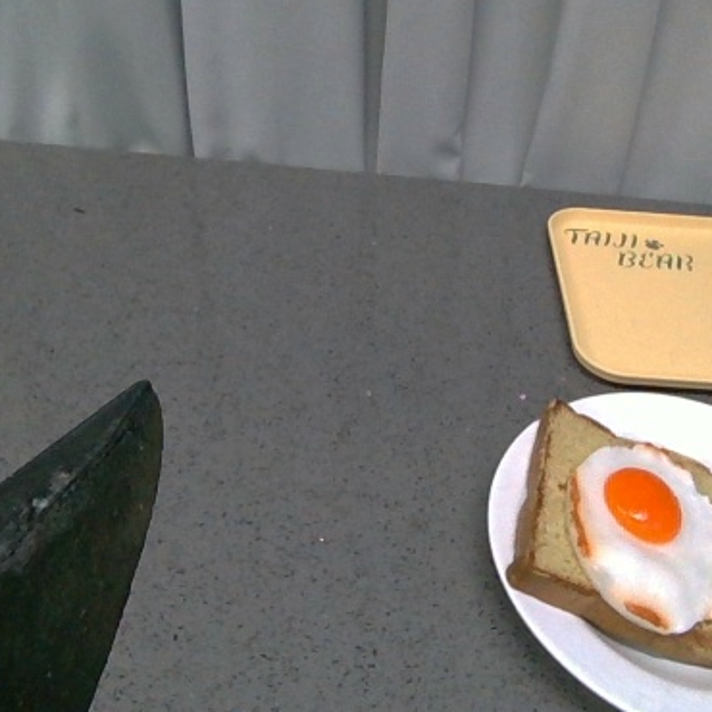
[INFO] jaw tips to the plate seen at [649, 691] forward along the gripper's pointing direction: 0.11 m
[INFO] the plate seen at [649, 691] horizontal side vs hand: Right
